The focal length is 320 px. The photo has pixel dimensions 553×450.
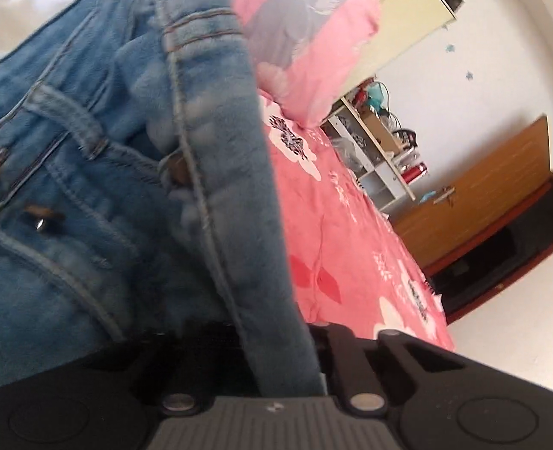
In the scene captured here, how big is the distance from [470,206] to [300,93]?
213.5 cm

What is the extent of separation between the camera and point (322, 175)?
0.704 metres

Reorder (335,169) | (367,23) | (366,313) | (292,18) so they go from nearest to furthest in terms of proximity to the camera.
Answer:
(366,313), (292,18), (367,23), (335,169)

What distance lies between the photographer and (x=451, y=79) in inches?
82.05

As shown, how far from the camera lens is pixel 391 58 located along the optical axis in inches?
69.96

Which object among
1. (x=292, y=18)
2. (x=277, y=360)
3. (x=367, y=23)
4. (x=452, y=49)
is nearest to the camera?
(x=277, y=360)

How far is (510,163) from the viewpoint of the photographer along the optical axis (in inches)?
77.49

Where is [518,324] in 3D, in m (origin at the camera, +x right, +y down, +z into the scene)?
(1.508, 0.603, 1.486)

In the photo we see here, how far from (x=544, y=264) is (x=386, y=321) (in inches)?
81.19

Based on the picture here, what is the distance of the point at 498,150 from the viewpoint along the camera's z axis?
1.916m

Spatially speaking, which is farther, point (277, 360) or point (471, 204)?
point (471, 204)

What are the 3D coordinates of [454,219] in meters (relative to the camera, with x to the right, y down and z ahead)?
(1.429, -0.051, 2.288)

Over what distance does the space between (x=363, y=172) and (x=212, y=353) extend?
7.122 feet

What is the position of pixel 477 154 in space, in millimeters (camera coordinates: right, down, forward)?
(1684, -597, 2253)

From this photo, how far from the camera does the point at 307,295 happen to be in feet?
1.025

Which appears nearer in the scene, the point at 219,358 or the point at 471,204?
the point at 219,358

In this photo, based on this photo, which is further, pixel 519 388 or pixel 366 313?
pixel 366 313

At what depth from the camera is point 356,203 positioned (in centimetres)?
84.0

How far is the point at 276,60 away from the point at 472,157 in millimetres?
2339

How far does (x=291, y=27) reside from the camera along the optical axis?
559 mm

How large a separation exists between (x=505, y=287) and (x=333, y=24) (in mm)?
2107

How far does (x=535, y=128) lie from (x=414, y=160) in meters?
1.095

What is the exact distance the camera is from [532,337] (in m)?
1.336
